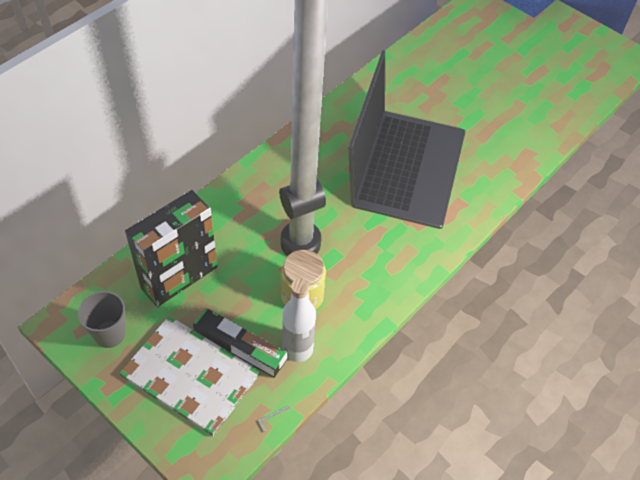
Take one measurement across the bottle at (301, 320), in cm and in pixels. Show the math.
Real span ≈ 5.6 cm
Opposite edges: (283, 319), (314, 321)
Span in pixels = sqrt((314 - 283)^2 + (321 - 319)^2) = 31 px
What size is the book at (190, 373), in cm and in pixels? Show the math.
Real span ≈ 21.6 cm
Opposite edges: (144, 344), (236, 403)
Span in pixels = sqrt((236 - 144)^2 + (403 - 344)^2) = 109 px
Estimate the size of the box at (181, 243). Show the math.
Real span ≈ 17.1 cm
Opposite edges: (136, 271), (212, 225)
Span in pixels = sqrt((212 - 136)^2 + (271 - 225)^2) = 89 px
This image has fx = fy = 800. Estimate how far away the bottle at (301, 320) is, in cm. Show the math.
Depth = focal length * real span / span in pixels = 800 * 5.6 / 31 = 144.5 cm
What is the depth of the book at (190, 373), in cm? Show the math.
Depth = focal length * real span / span in pixels = 800 * 21.6 / 109 = 158.5 cm
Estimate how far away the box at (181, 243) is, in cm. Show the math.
Depth = focal length * real span / span in pixels = 800 * 17.1 / 89 = 153.7 cm
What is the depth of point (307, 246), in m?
1.65
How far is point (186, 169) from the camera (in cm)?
201.1
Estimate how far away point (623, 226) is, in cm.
253.3
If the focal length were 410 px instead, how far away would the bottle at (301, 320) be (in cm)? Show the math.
Depth = focal length * real span / span in pixels = 410 * 5.6 / 31 = 74.1 cm
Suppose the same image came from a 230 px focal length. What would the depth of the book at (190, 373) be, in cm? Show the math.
Depth = focal length * real span / span in pixels = 230 * 21.6 / 109 = 45.6 cm
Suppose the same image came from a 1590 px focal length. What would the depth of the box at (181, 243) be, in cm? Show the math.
Depth = focal length * real span / span in pixels = 1590 * 17.1 / 89 = 305.5 cm
